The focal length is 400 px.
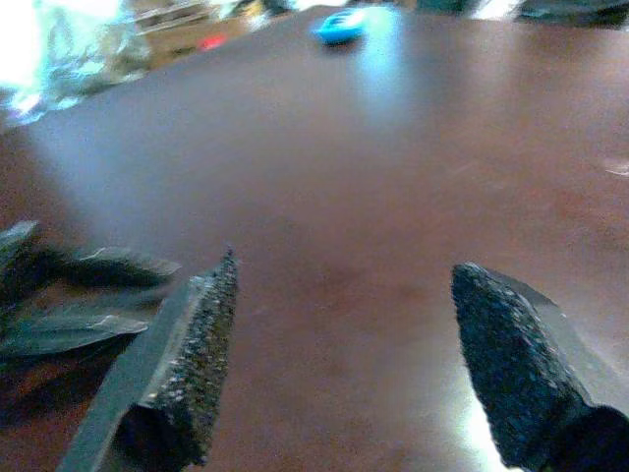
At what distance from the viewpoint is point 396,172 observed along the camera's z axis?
0.283 metres

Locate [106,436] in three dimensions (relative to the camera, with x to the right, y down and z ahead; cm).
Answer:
(-3.2, 3.1, 6.0)

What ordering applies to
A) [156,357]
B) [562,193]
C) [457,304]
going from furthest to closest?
[562,193] → [457,304] → [156,357]

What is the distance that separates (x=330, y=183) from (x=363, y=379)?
0.153 m

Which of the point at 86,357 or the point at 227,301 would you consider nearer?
the point at 227,301

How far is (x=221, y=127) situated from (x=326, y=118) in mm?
111

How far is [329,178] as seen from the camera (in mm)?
292

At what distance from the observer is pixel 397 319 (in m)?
0.186

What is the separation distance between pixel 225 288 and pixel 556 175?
0.243 metres

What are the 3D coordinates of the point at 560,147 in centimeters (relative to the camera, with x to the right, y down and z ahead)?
(17.6, -6.0, 28.2)

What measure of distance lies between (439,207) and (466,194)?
22 millimetres

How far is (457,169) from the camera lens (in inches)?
10.83

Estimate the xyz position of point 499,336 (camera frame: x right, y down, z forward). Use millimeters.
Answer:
(40, 22, 84)

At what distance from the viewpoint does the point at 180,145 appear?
391 mm

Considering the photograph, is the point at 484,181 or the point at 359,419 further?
the point at 484,181

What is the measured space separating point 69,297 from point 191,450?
0.187 metres

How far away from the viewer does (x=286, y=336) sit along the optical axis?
0.190 metres

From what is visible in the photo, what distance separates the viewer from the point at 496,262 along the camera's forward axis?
0.201 m

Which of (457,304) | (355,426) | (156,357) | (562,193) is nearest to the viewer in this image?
(156,357)

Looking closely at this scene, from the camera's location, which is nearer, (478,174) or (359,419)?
(359,419)

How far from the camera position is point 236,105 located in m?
0.460

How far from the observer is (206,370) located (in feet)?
0.263

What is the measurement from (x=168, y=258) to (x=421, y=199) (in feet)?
0.538
